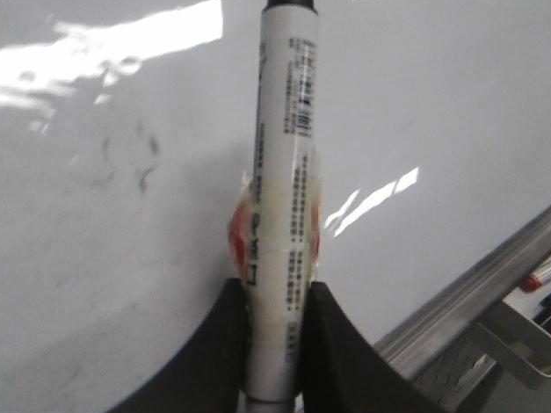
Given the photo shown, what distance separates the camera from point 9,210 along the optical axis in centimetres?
13.0

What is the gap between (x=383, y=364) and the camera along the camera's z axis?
0.256ft

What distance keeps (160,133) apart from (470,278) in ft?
0.506

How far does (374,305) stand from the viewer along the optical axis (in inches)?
7.14

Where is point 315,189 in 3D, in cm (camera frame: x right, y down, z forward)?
(1.0, -0.5, 11.4)

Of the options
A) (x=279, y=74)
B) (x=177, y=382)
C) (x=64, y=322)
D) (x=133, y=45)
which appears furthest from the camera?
(x=133, y=45)

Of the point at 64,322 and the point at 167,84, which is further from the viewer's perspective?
the point at 167,84

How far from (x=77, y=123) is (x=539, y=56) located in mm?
271

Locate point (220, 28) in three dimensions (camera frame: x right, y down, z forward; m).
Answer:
(-0.022, -0.071, 0.170)

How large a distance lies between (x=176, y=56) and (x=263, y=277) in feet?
0.319

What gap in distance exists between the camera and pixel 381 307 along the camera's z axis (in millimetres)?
183

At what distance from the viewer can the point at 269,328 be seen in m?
0.105

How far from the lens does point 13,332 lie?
0.412ft

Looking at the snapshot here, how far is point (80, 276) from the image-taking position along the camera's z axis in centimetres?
13.5

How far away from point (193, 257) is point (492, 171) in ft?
0.548

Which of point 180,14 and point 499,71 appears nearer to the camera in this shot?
point 180,14

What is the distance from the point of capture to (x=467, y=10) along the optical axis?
24.5cm

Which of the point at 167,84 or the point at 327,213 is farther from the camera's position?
the point at 327,213

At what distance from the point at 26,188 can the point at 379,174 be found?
137 millimetres

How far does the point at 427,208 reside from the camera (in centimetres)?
20.4

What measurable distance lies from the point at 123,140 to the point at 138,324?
0.061 meters

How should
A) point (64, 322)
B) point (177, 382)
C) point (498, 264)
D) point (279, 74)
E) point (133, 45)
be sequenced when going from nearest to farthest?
point (177, 382) < point (279, 74) < point (64, 322) < point (133, 45) < point (498, 264)

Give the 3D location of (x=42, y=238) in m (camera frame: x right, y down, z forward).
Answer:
(-0.070, 0.010, 0.132)
